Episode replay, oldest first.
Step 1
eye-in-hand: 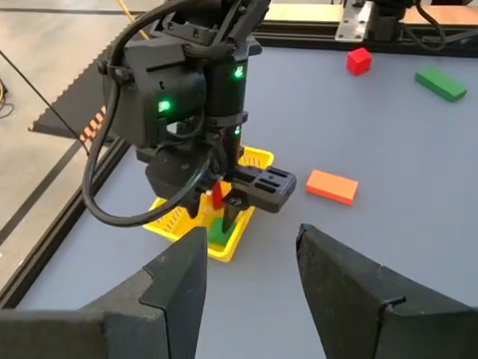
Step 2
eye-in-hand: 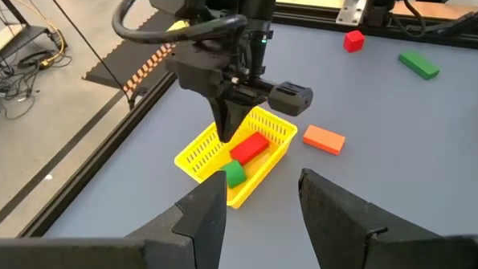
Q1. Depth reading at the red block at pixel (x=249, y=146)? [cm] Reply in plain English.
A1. The depth is 42.8 cm.

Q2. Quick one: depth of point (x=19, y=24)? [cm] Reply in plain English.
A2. Looks like 266.4 cm.

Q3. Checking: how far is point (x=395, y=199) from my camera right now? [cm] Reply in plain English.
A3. That's 36.4 cm.

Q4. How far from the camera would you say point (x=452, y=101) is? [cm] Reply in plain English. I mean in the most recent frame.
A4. 45.3 cm.

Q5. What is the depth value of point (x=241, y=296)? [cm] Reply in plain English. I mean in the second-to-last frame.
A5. Point (x=241, y=296) sits about 38.1 cm away.

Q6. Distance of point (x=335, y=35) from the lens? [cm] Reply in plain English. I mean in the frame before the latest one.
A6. The camera is 64.7 cm from point (x=335, y=35).

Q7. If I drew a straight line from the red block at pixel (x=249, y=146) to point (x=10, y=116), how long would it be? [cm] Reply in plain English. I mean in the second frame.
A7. Best guess: 238.6 cm.

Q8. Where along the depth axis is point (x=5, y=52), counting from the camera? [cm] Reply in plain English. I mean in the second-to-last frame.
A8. Estimated at 285.9 cm.

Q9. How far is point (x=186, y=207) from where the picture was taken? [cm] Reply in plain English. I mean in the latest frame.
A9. It's 7.1 cm away.

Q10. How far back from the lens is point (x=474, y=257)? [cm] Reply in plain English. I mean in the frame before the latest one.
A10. I'd say 36.8 cm.

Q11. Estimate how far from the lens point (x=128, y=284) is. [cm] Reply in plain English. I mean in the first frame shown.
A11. It's about 6.5 cm away.

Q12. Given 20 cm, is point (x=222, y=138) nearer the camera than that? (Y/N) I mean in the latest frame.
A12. N

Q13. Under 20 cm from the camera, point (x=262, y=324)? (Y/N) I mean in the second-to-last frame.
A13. N

